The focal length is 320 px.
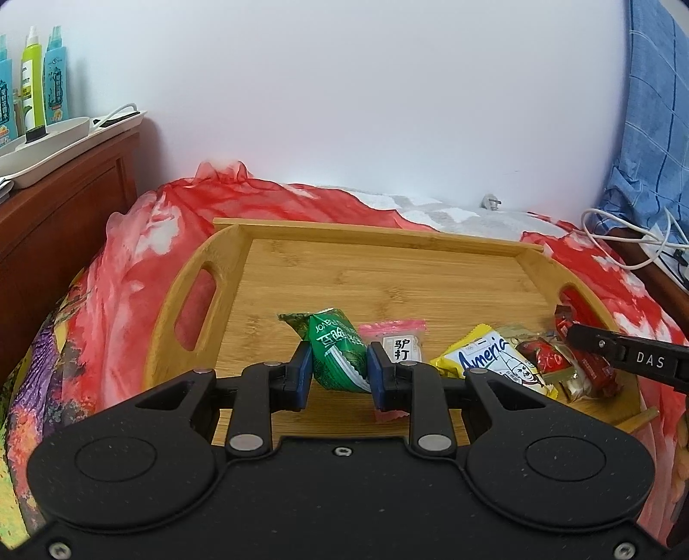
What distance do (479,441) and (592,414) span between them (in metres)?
0.21

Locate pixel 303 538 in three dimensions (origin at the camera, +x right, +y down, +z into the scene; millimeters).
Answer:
(-6, 41, 37)

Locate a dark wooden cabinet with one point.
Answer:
[65, 207]

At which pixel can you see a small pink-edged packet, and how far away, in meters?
(403,345), 0.190 meters

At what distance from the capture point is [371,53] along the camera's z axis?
1.381ft

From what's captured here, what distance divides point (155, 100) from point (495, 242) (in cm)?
57.1

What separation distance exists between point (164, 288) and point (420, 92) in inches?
18.58

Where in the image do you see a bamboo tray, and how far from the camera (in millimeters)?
[388,276], 289 millimeters

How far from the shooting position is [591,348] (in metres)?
0.18

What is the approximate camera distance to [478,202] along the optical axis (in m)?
0.59

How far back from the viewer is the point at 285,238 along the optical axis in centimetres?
31.9

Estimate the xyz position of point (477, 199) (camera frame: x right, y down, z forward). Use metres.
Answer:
(0.266, -0.143, 0.584)

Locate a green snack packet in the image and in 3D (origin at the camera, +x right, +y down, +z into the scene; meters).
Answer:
(338,353), at (-0.002, 0.035, 0.136)

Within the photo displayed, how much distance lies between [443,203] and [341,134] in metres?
0.22

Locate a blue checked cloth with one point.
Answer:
(655, 129)

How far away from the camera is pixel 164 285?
10.40 inches

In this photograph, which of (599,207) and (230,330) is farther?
(599,207)

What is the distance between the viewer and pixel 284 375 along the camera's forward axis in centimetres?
10.5

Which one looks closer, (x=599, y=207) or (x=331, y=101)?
(x=331, y=101)

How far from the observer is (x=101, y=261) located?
27.8cm

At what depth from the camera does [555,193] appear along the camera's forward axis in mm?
578

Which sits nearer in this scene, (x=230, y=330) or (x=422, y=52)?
(x=230, y=330)
